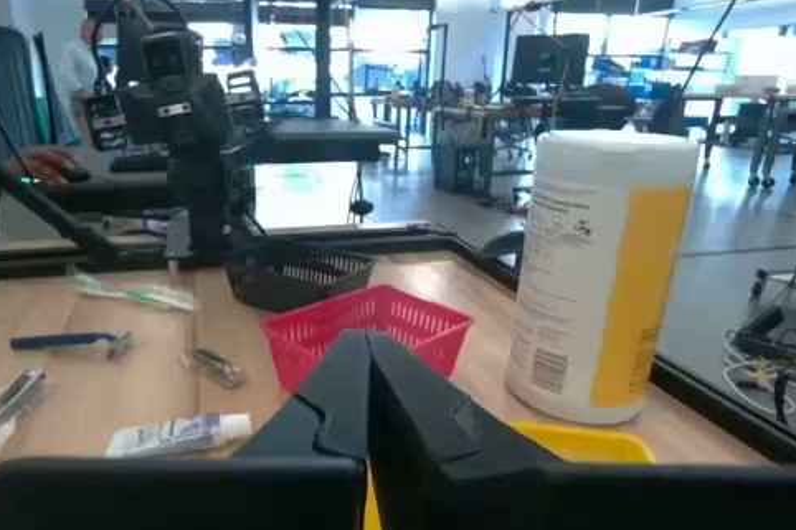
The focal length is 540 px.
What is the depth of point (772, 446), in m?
0.370
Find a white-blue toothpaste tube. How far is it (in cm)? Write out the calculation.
Location: (195, 435)
Opposite edges: (110, 446), (252, 425)
Size in pixels = sqrt((252 - 110)^2 + (446 - 425)^2) = 144 px
Real size ≈ 10.1 cm
Distance from the camera = focal length * real size / size in pixels = 540 * 10.1 / 144 = 37.9 cm
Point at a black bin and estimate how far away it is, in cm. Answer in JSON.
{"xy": [268, 288], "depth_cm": 58.8}
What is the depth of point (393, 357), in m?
0.090
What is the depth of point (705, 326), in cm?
252.7
